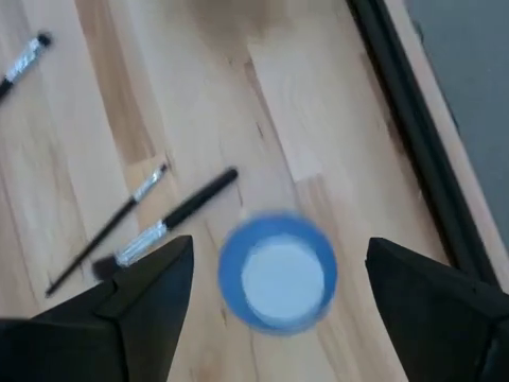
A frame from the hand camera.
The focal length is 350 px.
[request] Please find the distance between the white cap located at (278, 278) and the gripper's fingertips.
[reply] The gap is 1 cm.
